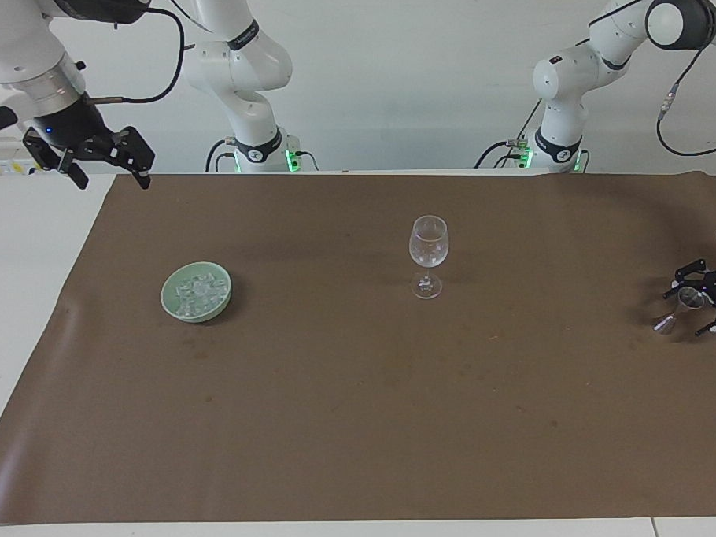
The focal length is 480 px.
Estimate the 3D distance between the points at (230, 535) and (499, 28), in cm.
157.3
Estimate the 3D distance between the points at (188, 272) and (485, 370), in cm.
63.9
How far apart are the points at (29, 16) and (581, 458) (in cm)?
97.2
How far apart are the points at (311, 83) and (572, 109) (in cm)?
95.8
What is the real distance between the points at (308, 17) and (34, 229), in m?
0.981
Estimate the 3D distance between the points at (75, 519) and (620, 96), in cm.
198.9
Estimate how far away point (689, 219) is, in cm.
117.6
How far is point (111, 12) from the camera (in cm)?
52.9
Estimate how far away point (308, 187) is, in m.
1.218
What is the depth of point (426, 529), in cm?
77.4
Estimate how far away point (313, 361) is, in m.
0.943
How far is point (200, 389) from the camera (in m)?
0.903
